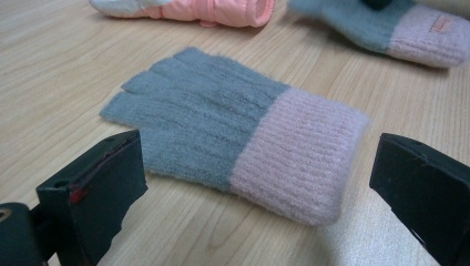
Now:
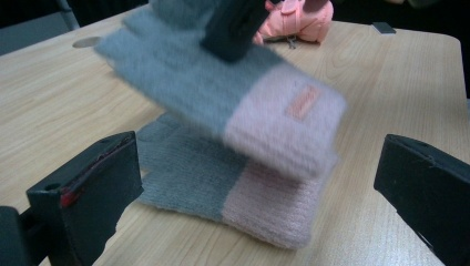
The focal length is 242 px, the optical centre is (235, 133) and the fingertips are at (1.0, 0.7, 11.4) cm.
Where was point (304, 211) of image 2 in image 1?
[334, 181]
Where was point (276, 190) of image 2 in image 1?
[298, 155]
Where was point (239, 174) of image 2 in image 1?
[252, 135]
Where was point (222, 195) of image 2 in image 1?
[230, 160]
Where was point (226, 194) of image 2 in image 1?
[235, 158]
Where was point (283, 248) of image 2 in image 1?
[304, 224]
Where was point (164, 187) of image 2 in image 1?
[159, 149]
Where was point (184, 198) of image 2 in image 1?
[183, 162]
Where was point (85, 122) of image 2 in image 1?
[64, 71]
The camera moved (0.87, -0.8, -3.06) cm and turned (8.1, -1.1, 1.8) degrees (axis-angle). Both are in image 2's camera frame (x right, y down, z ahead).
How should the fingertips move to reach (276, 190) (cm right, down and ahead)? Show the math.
Same point in image 1: (298, 155)
Lens distortion: small
Without the rotation = (298, 155) rotated by (-8.1, 1.1, -1.8) degrees = (306, 188)
Parallax in x = 306 − 276 = 30 px
Pixels from centre = 306 − 235 = 71 px
Depth = (focal length × move right − pixels from centre × move ahead) ÷ parallax = (242 × 0.87 − 71 × (-3.06)) ÷ 30 = (210.54 − (-217.26)) ÷ 30 = 427.8 ÷ 30 = 14.3 cm
Right of the camera = (x − centre x) × depth ÷ focal length = (276 − 235) × 14.3 ÷ 242 = 2.4 cm
Down from the camera = (y − centre y) × depth ÷ focal length = (190 − 133) × 14.3 ÷ 242 = 3.4 cm
Offset = (right, down, depth) − fingertips = (2.4, 3.4, 14.3) − (1.0, 0.7, 11.4) = (1.4, 2.7, 2.9) cm
Would the fingertips close on that exact spot? no
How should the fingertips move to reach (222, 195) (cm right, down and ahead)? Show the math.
Same point in image 1: (230, 160)
Lens distortion: small
Without the rotation = (230, 160) rotated by (-8.1, 1.1, -1.8) degrees = (236, 195)
Parallax in x = 236 − 222 = 14 px
Pixels from centre = 236 − 235 = 1 px
Depth = (focal length × move right − pixels from centre × move ahead) ÷ parallax = (242 × 0.87 − 1 × (-3.06)) ÷ 14 = (210.54 − (-3.06)) ÷ 14 = 213.6 ÷ 14 = 15.3 cm
Right of the camera = (x − centre x) × depth ÷ focal length = (222 − 235) × 15.3 ÷ 242 = -0.8 cm
Down from the camera = (y − centre y) × depth ÷ focal length = (195 − 133) × 15.3 ÷ 242 = 3.9 cm
Offset = (right, down, depth) − fingertips = (-0.8, 3.9, 15.3) − (1.0, 0.7, 11.4) = (-1.8, 3.2, 3.9) cm
Would the fingertips close on that exact spot? no
